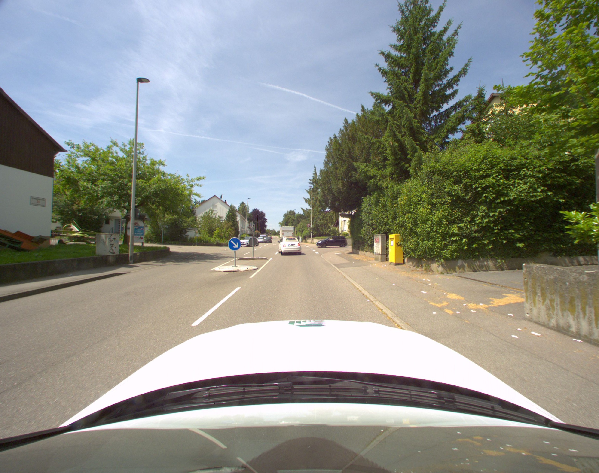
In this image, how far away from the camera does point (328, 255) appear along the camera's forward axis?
16.8m

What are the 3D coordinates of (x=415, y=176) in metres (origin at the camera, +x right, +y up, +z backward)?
(4.66, 2.41, -9.36)

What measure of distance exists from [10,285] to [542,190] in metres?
16.5

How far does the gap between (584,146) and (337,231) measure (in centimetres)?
3863

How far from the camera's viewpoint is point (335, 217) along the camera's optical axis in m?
41.8

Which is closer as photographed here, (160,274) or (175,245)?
(160,274)

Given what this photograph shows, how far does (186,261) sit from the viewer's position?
47.2 feet

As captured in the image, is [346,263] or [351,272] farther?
[346,263]

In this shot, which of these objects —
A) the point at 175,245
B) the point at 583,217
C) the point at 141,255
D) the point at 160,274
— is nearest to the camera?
the point at 583,217

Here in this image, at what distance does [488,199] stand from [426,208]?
180 centimetres

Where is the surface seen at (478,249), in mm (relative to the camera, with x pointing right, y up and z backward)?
(5724, -467, -7361)

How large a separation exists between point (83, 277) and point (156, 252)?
6968 millimetres

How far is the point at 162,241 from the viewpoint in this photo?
3021 cm

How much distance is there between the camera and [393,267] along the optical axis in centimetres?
897

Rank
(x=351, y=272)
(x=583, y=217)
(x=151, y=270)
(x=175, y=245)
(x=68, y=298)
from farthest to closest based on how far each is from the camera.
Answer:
1. (x=175, y=245)
2. (x=151, y=270)
3. (x=351, y=272)
4. (x=68, y=298)
5. (x=583, y=217)

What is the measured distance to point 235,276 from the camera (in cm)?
874

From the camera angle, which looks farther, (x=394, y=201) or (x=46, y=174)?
(x=46, y=174)

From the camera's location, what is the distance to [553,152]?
4125 millimetres

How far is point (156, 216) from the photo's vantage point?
18417mm

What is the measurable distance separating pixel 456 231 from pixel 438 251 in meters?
0.83

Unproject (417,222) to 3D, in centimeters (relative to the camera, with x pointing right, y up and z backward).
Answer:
(413, 46, -811)

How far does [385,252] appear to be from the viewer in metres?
11.0

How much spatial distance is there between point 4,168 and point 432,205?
1755 centimetres
